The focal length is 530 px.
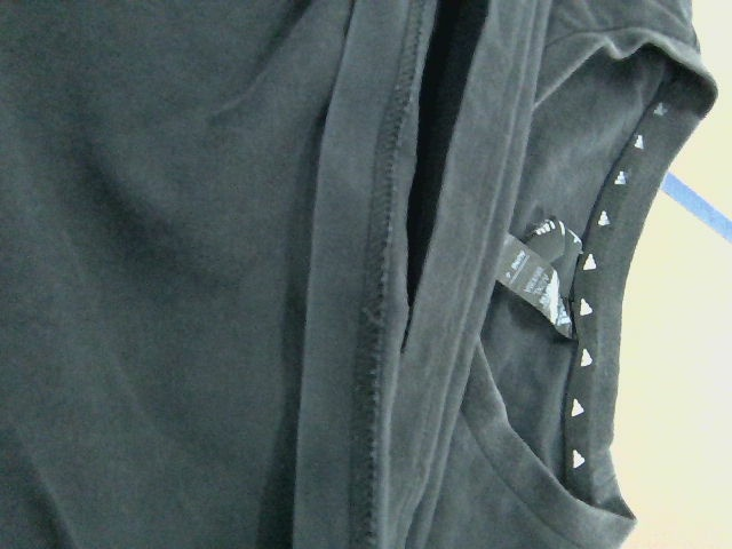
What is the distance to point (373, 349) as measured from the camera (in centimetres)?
14.8

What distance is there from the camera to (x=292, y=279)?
150 millimetres

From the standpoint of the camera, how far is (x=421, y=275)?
0.513 ft

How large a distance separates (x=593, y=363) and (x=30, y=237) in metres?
0.186

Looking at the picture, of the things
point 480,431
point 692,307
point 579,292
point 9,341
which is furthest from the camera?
point 692,307

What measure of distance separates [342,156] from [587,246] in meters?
0.114

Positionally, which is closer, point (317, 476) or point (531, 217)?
point (317, 476)

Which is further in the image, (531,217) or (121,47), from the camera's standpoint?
(531,217)

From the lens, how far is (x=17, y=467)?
12.1 centimetres

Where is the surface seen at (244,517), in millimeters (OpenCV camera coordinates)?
(-33, 66, 143)

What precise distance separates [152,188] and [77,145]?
20 mm

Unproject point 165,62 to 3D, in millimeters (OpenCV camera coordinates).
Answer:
(-53, -55, 139)

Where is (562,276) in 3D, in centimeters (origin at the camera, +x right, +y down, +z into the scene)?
(7.4, 0.1, 20.0)

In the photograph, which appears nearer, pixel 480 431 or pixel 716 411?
pixel 480 431

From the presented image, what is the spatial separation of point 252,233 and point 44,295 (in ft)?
0.169

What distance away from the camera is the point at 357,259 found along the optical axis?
15.0 centimetres

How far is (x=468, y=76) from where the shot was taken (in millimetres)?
168

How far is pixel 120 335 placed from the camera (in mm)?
133

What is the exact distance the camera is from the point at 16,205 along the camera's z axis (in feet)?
0.403

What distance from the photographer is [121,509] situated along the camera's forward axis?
0.426 feet

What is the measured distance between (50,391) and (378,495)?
86 mm

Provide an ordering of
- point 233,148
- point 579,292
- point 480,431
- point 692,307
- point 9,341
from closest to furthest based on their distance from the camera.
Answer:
point 9,341 < point 233,148 < point 480,431 < point 579,292 < point 692,307

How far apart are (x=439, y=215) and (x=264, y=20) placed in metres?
0.076
